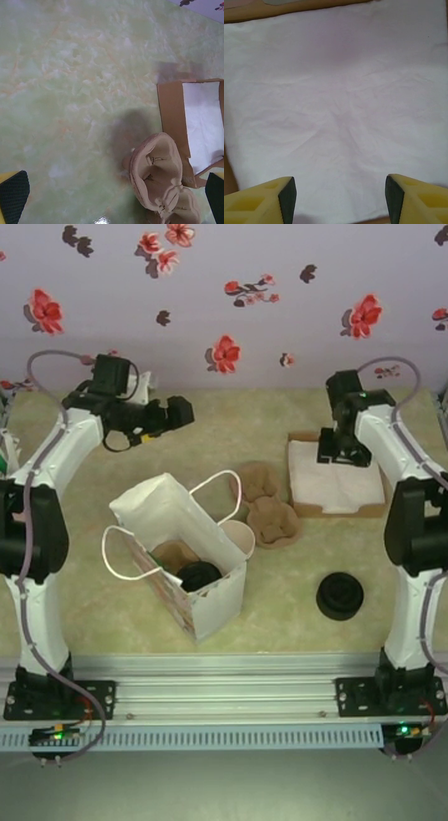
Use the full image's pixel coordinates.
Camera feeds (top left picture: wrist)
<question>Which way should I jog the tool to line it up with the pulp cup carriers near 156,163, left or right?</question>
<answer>right</answer>
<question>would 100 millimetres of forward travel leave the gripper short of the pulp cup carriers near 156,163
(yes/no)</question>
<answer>yes</answer>
